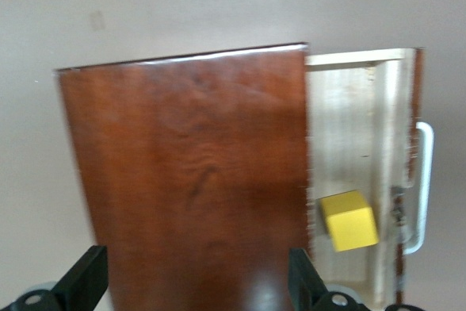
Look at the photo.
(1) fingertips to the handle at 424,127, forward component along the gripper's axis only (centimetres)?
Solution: 17.5 cm
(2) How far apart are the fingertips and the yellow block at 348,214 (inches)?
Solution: 9.6 in
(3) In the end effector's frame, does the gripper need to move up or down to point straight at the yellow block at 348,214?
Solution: down
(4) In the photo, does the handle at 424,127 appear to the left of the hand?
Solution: no
